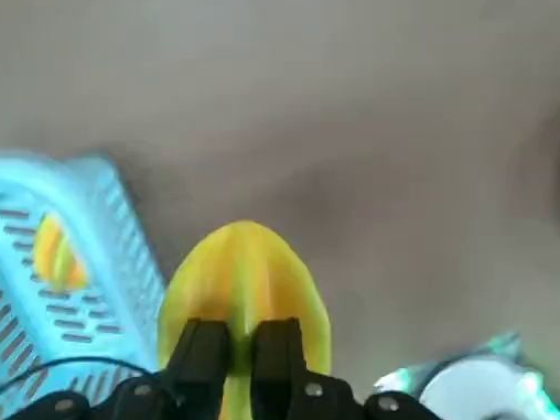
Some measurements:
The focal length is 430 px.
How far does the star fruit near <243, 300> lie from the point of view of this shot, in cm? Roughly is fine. about 14 centimetres
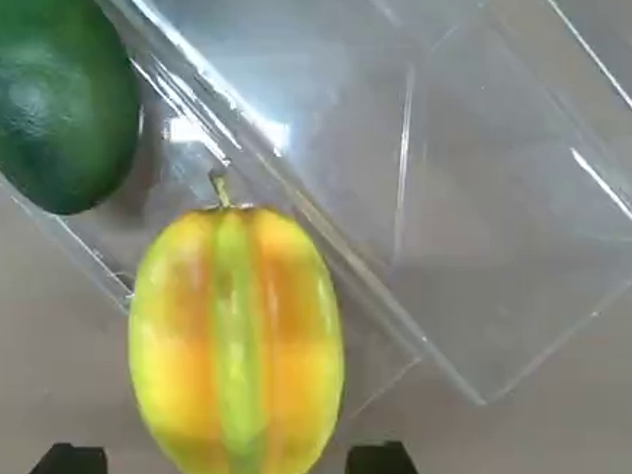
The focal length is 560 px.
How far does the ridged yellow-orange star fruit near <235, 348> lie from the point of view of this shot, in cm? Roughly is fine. about 17 centimetres
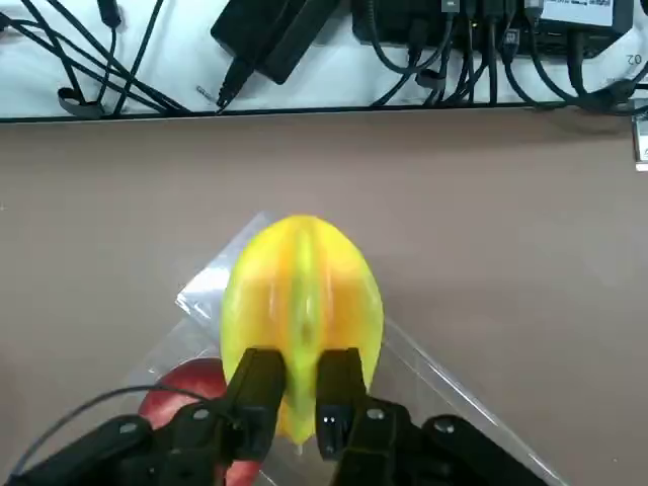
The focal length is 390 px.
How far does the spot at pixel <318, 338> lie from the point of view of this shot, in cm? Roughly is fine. about 14 centimetres
